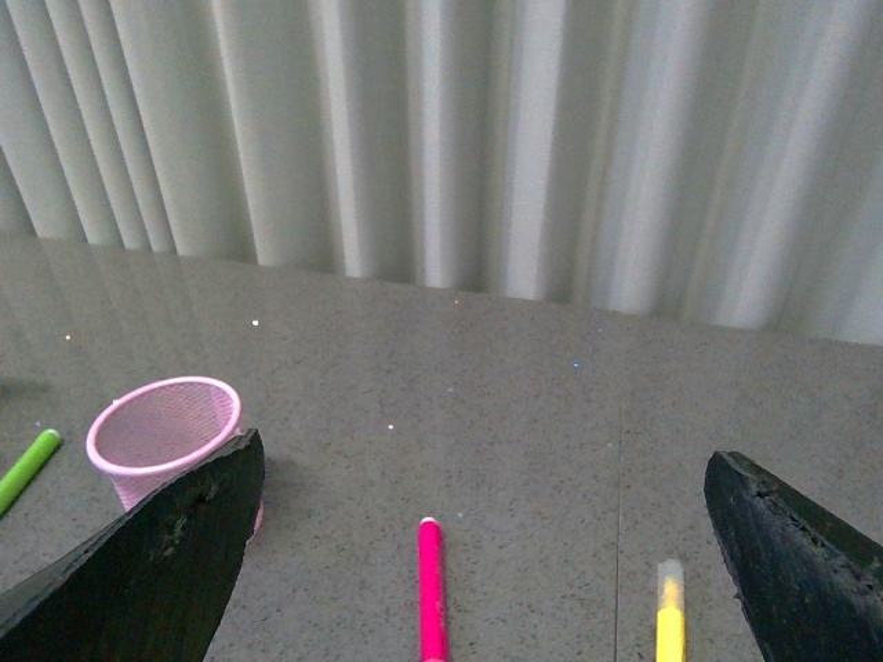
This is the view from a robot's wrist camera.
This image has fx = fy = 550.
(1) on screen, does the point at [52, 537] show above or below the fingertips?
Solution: The point at [52, 537] appears below the fingertips in the picture.
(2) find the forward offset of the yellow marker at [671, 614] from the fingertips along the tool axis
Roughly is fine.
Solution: Looks like 12 cm.
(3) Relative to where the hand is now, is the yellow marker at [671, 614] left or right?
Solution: Going by the photo, right.
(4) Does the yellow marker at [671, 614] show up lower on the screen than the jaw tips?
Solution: Yes.
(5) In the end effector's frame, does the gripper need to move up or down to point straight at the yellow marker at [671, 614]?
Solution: It's down in the gripper's frame.
